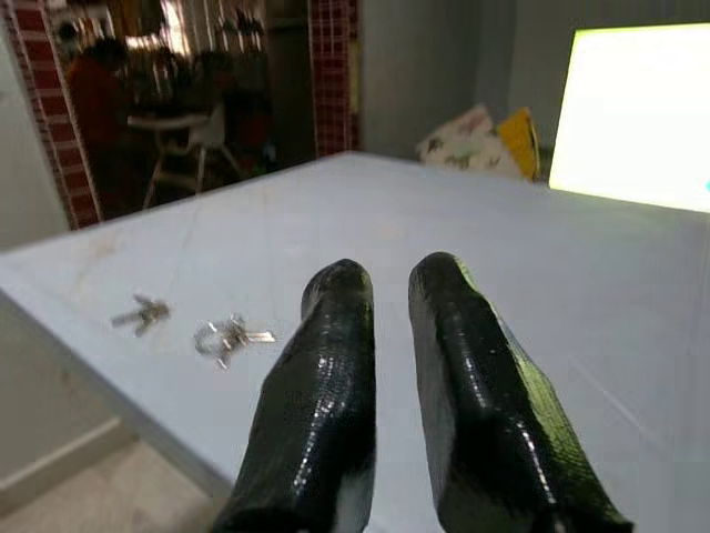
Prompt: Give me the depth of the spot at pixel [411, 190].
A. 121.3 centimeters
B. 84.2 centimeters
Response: B

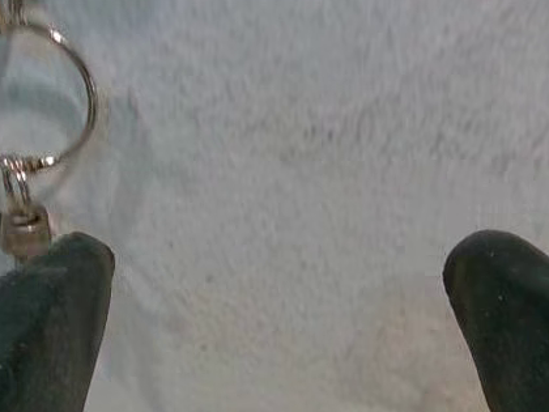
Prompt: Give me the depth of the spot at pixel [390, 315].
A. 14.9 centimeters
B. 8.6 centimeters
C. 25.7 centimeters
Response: A

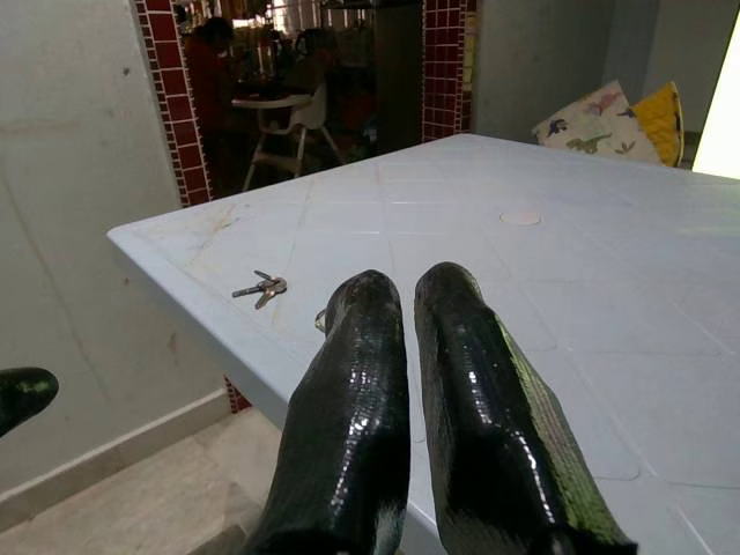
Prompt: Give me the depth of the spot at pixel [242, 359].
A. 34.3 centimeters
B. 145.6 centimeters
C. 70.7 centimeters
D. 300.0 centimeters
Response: A

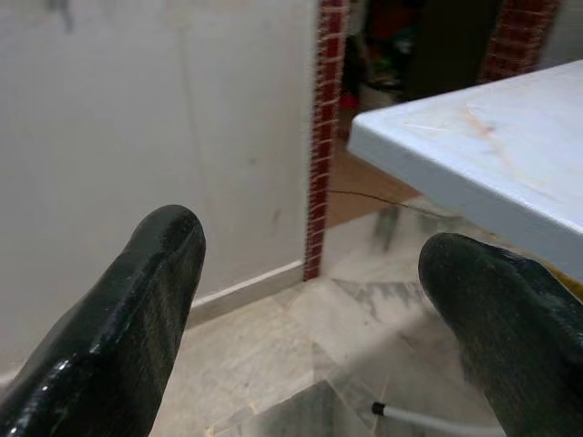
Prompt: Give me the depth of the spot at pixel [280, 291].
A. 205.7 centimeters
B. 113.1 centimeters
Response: B

